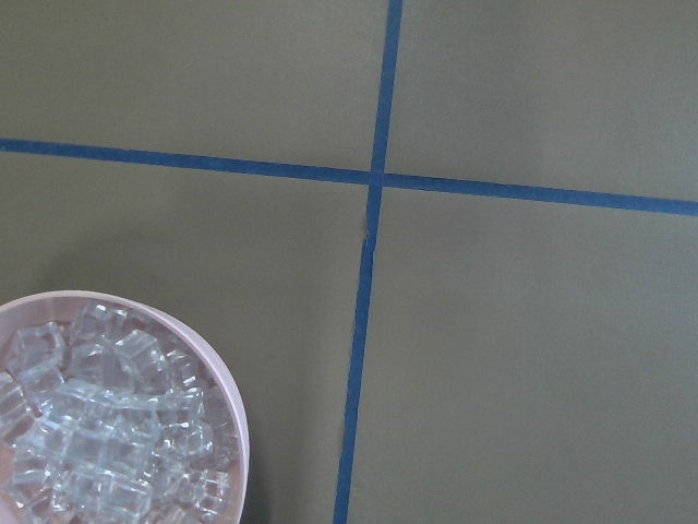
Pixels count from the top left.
Prompt: depth of the point at <207, 231>
Report lengths in metres. Leave out the unit.
Response: 0.380

Prompt: Compute the depth of the point at <305, 141> in camera coordinates. Report lengths in metres. Leave out the unit.
Response: 0.377

Prompt: Where along the depth axis is the point at <683, 67>, counting from the camera in metres? Leave out the unit.
Response: 0.362

Prompt: What's the camera's distance to the point at <256, 319> in metres? Leave out the unit.
Response: 0.378

